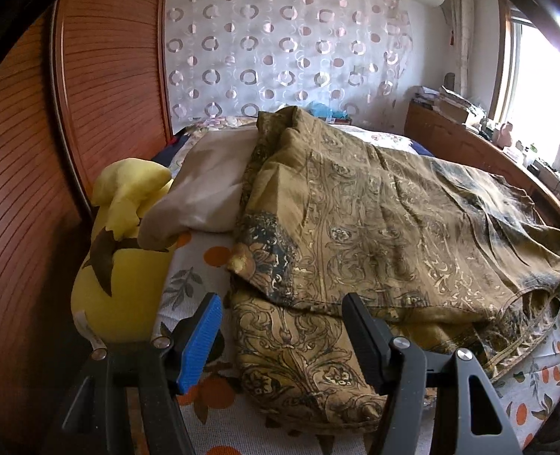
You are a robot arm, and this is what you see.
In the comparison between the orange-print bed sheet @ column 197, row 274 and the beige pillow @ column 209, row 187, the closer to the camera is the orange-print bed sheet.
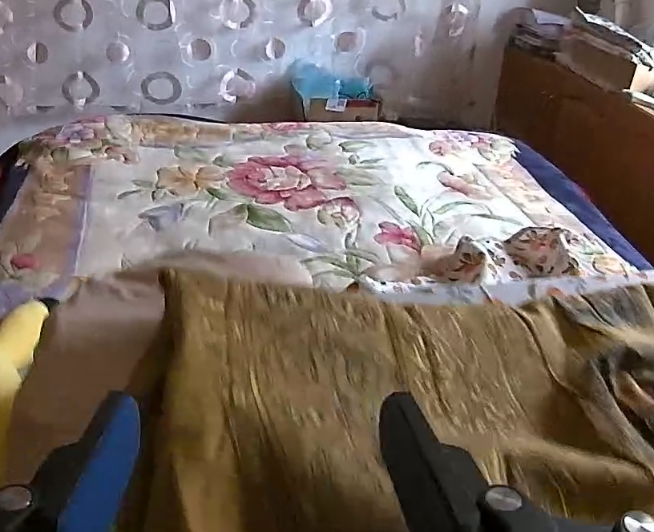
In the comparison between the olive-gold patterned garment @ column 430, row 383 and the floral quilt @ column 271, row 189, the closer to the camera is the olive-gold patterned garment.
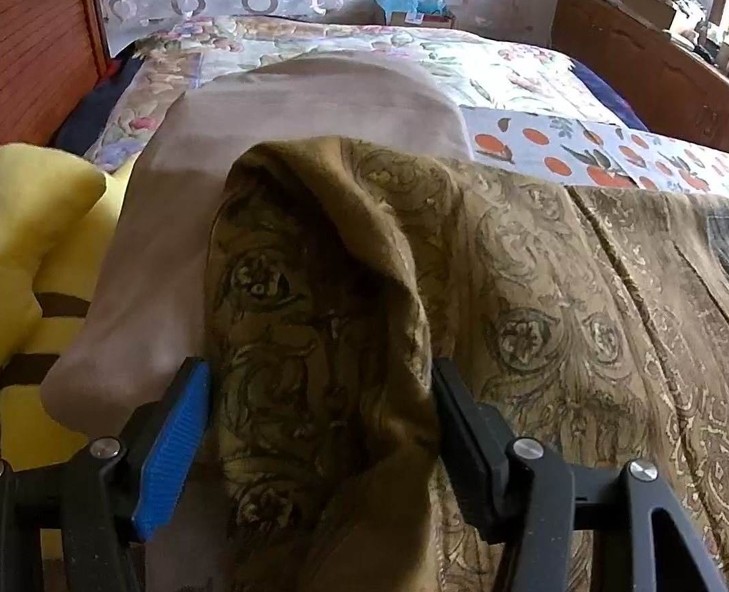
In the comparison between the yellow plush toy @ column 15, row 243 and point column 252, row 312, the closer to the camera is point column 252, row 312.
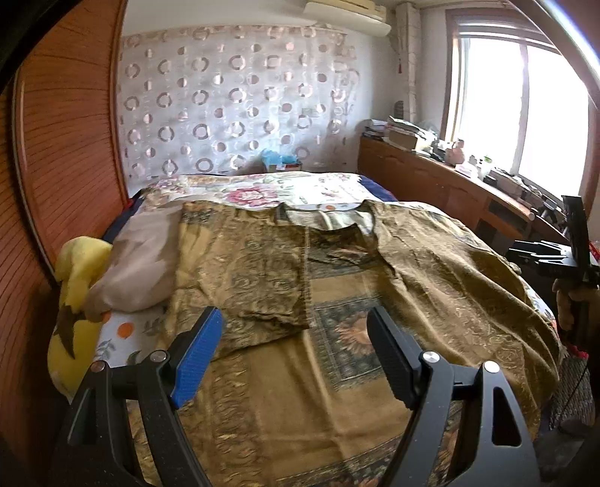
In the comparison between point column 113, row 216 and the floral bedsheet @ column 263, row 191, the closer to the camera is point column 113, row 216.
